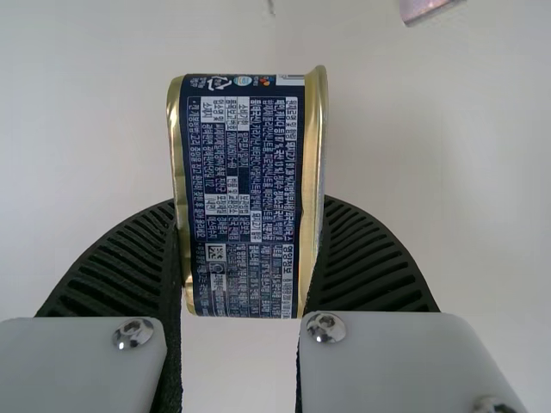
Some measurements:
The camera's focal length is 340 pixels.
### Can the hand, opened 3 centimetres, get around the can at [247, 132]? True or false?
false

